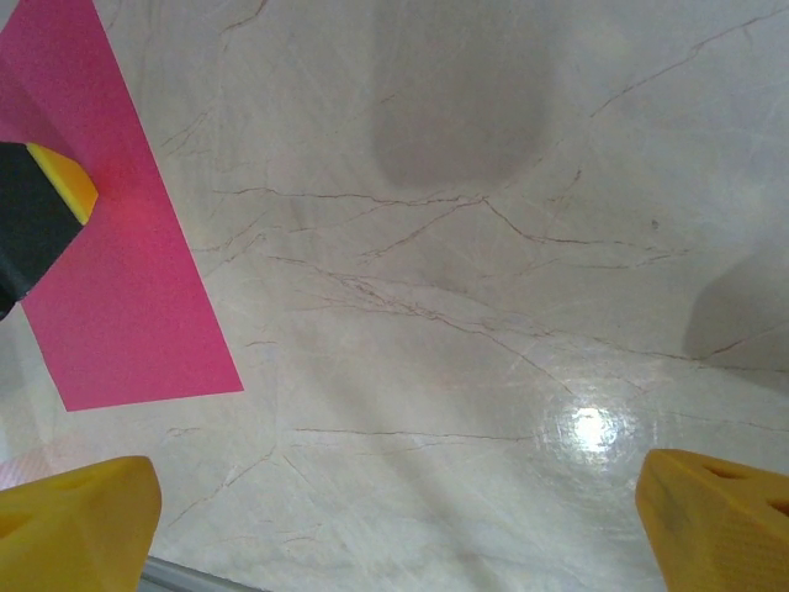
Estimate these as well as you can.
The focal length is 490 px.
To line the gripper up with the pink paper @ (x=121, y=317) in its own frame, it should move 14 cm to the left and 4 cm down.
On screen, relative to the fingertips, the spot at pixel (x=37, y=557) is lower.
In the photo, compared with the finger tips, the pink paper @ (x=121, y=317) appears higher.
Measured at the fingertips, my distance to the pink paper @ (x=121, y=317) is 21 cm.
